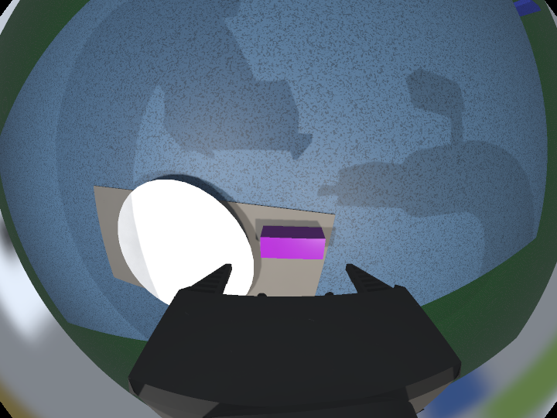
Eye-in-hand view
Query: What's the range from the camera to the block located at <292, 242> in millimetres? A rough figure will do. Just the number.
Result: 282
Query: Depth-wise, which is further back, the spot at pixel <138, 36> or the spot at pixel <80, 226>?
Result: spot at pixel <80, 226>
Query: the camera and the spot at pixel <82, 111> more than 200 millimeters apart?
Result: Yes.
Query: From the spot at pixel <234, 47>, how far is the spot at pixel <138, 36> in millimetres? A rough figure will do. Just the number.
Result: 192
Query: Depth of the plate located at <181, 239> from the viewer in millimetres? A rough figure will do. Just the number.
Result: 329
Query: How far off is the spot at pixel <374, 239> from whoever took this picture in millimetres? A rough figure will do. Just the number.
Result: 322
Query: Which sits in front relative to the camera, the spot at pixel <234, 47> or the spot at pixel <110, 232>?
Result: spot at pixel <234, 47>
